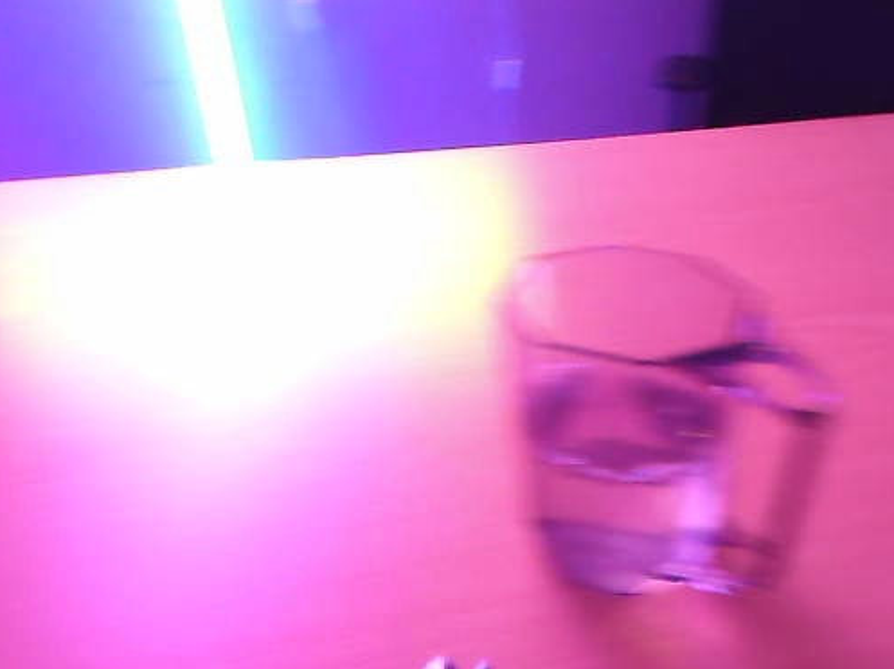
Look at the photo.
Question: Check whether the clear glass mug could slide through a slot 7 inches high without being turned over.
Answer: yes

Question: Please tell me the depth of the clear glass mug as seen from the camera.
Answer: 9 inches

